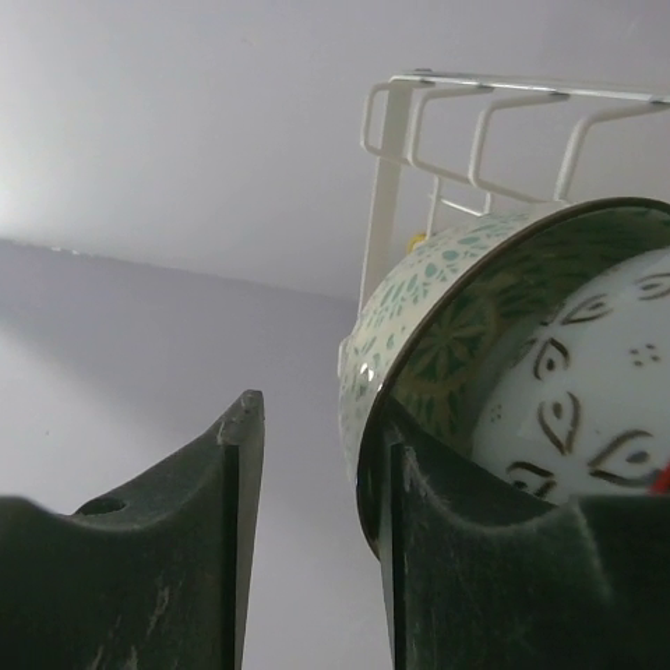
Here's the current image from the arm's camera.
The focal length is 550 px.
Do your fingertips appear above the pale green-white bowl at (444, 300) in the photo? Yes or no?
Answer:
No.
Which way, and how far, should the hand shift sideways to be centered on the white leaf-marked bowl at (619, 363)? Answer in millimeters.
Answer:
Maybe 51 mm right.
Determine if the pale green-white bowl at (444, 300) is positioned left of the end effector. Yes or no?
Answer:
No
